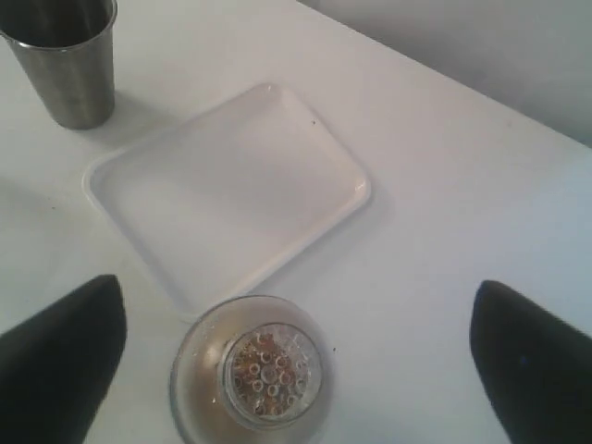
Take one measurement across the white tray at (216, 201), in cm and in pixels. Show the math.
True size ~ 17.8 cm
Opposite edges: (181, 126), (286, 262)
Apparent size = sqrt((286 - 181)**2 + (262 - 126)**2) = 172 px
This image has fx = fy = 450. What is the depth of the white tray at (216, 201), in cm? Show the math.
Depth = focal length * true size / apparent size = 450 * 17.8 / 172 = 46.6 cm
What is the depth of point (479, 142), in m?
0.561
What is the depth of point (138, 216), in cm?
41.8
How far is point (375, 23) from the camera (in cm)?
62.4
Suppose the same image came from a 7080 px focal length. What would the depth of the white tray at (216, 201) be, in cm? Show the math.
Depth = focal length * true size / apparent size = 7080 * 17.8 / 172 = 732.7 cm
